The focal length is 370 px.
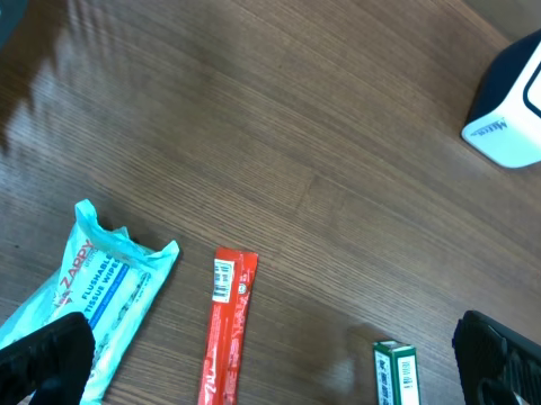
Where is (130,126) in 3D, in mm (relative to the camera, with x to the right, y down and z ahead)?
(-110, -60, 289)

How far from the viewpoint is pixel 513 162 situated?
1.304 feet

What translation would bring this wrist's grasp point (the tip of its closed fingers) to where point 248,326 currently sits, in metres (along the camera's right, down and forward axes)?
(-0.019, 0.069, 0.208)

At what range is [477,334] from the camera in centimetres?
8.4

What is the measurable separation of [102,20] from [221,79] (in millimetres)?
103

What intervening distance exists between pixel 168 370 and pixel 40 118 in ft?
0.695

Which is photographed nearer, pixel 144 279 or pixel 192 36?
pixel 144 279

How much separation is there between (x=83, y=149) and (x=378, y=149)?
0.263 m

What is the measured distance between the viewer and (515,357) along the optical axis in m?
0.071

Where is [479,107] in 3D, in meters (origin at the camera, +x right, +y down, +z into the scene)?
(0.225, -0.103, 0.388)

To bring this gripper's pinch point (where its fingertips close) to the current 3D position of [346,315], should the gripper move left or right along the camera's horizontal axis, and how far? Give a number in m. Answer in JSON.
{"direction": "right", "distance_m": 0.069}

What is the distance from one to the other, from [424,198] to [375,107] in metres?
0.106

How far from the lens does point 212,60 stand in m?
0.317

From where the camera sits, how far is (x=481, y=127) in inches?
14.74

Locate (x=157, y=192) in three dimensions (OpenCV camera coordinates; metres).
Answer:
(-0.089, -0.008, 0.291)

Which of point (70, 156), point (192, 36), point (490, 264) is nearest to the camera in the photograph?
point (70, 156)

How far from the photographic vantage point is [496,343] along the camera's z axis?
0.076m

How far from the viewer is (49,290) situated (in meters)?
0.236

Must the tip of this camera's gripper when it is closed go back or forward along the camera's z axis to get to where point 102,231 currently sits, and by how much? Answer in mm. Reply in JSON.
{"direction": "forward", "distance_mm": 156}

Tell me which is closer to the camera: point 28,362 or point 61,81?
point 28,362

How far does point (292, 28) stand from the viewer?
346 millimetres

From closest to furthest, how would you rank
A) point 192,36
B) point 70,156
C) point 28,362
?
point 28,362
point 70,156
point 192,36

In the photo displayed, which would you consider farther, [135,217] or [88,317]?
[135,217]

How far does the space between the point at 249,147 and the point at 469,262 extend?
10.42 inches

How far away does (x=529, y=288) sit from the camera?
40.9 centimetres

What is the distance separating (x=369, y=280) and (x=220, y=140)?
18.9 centimetres

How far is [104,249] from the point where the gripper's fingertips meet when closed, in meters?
0.186
